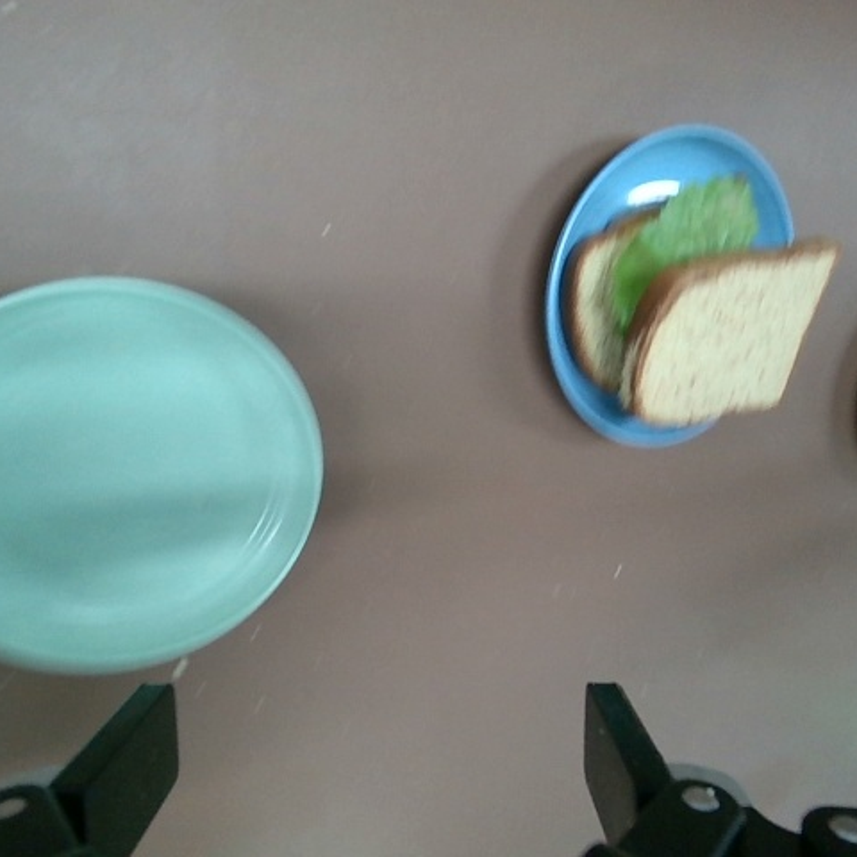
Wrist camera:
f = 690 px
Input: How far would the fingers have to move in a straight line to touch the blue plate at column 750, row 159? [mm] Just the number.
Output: 433
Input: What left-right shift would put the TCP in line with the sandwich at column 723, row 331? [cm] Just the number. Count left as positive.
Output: -19.1
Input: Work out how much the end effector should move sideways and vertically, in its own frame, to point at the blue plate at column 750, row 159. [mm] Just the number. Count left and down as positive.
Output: (-220, -216)
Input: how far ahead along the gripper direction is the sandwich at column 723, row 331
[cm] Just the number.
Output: 26.7
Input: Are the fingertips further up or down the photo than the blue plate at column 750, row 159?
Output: down
